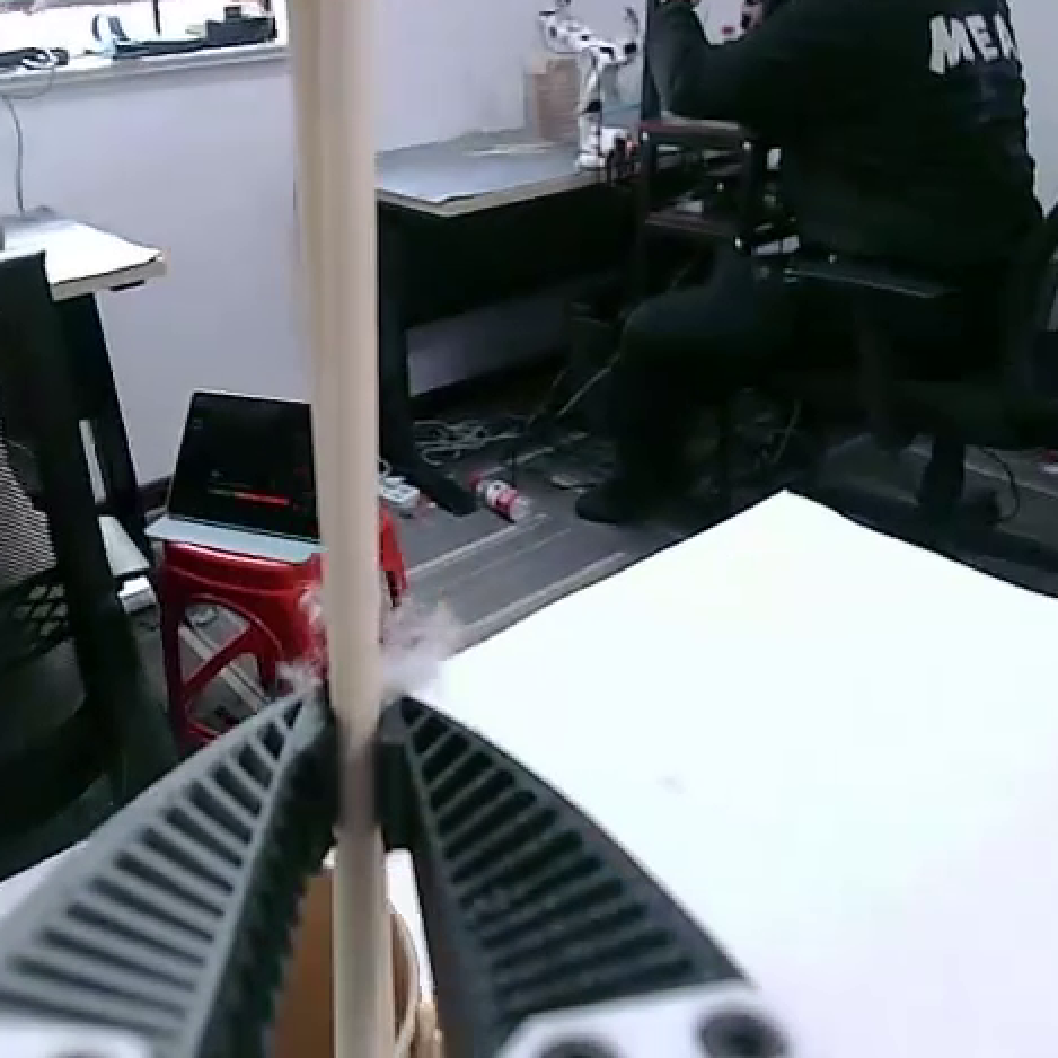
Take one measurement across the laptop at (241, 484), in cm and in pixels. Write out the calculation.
Actual span ≈ 21.3 cm
Endpoints: (231, 552), (255, 398)
Span in the image = √((255 - 231)² + (552 - 398)²) = 156 px
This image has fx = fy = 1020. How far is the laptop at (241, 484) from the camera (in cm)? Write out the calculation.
Distance from the camera = focal length · actual span / span in the image = 1020 · 21.3 / 156 = 139.3 cm
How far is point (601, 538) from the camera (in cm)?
215.6
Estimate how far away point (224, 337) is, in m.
2.22
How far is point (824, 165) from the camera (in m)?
1.63
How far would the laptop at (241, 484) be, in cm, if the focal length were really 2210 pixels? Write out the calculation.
Distance from the camera = focal length · actual span / span in the image = 2210 · 21.3 / 156 = 301.8 cm
